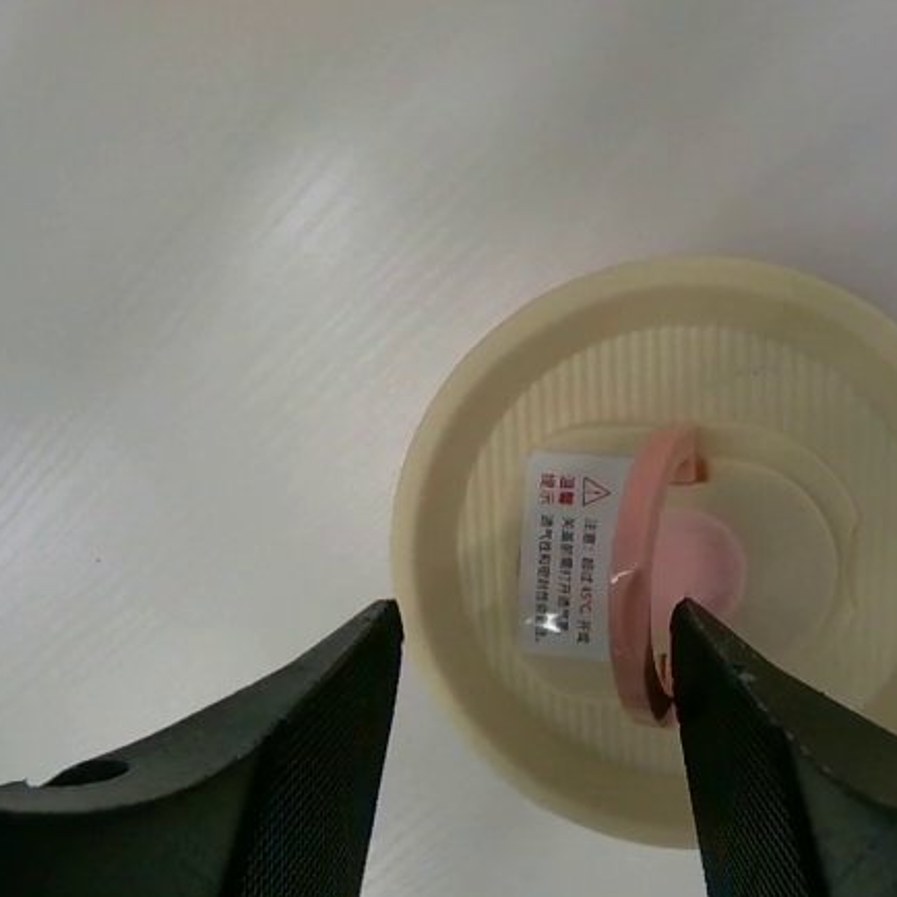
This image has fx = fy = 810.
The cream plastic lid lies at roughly 5.7 in from the camera.
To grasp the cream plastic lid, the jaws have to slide right.
